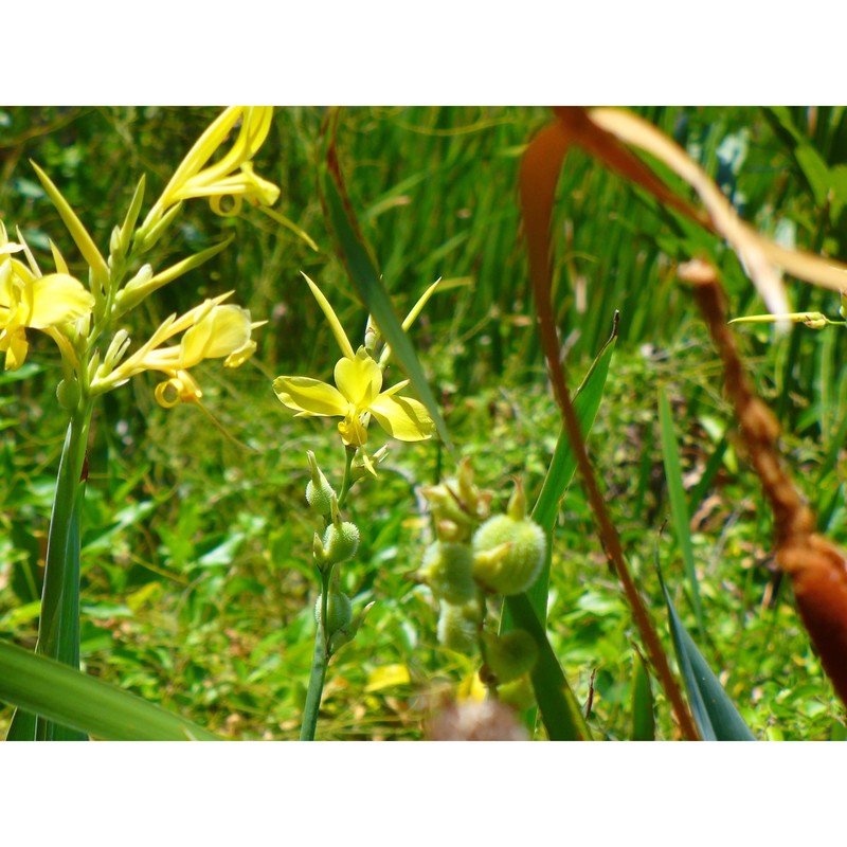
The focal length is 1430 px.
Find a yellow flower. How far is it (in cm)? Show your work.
Position in the image: (191, 349)
Edge pixels: (95, 392), (263, 322)
Apparent size = √((263 − 95)² + (392 − 322)²) = 182 px
Real size ≈ 8.1 cm
Depth = focal length × real size / apparent size = 1430 × 8.1 / 182 = 63.6 cm
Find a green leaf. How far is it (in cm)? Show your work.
Position in the image: (547, 522)
Edge pixels: (532, 725), (614, 322)
Apparent size = √((614 − 532)² + (725 − 322)²) = 411 px
Real size ≈ 17.4 cm
Depth = focal length × real size / apparent size = 1430 × 17.4 / 411 = 60.5 cm
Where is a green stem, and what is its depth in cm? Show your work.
Position in the image: (60, 577)
Edge pixels: (41, 739), (83, 406)
Apparent size = √((83 − 41)² + (739 − 406)²) = 336 px
Real size ≈ 14.9 cm
Depth = focal length × real size / apparent size = 1430 × 14.9 / 336 = 63.4 cm
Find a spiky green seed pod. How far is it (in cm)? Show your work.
Position in the image: (508, 554)
Edge pixels: (494, 592), (523, 518)
Apparent size = √((523 − 494)² + (592 − 518)²) = 79 px
Real size ≈ 2.5 cm
Depth = focal length × real size / apparent size = 1430 × 2.5 / 79 = 45.3 cm
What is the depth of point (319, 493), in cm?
65.5
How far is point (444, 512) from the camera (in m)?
0.443
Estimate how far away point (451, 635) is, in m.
0.448
